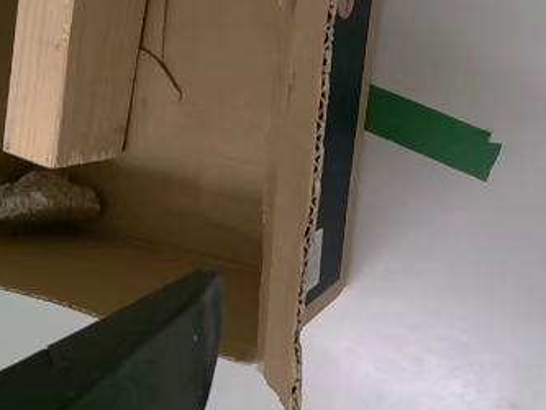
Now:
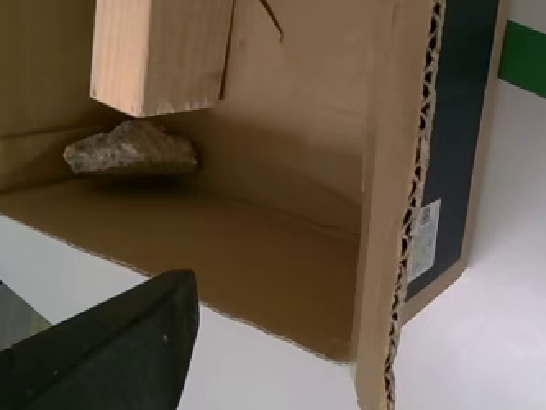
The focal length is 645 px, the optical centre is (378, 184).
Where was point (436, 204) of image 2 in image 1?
[320, 232]
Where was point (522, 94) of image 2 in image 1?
[382, 142]
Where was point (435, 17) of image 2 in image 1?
[322, 99]
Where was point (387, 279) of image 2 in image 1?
[292, 277]
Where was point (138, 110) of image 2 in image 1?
[52, 162]
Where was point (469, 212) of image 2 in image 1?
[345, 239]
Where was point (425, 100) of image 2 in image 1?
[317, 153]
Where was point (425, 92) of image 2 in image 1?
[317, 148]
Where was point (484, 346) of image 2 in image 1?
[362, 352]
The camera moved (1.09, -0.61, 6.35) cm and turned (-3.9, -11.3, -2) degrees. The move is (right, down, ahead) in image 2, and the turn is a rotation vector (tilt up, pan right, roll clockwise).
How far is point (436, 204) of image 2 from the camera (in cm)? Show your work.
Match in image 1: (320, 232)
Lens distortion: small
Corrected for the turn = (320, 232) rotated by (3.9, 11.3, 2) degrees = (447, 188)
Shift in y = 188 − 204 = -16 px
Pixels from centre = 188 − 184 = 4 px
Depth = (focal length × move down − pixels from centre × move ahead) / shift = (645 × (-0.61) − 4 × 6.35) / (-16) = (-393.45 − 25.4) / (-16) = -418.85 / (-16) = 26.2 cm
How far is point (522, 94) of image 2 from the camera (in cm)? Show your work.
Match in image 1: (382, 142)
Lens distortion: small
Corrected for the turn = (382, 142) rotated by (3.9, 11.3, 2) degrees = (514, 99)
Shift in x = 514 − 522 = -8 px, too small to triangulate
Depth by eye ≈ 28.7 cm
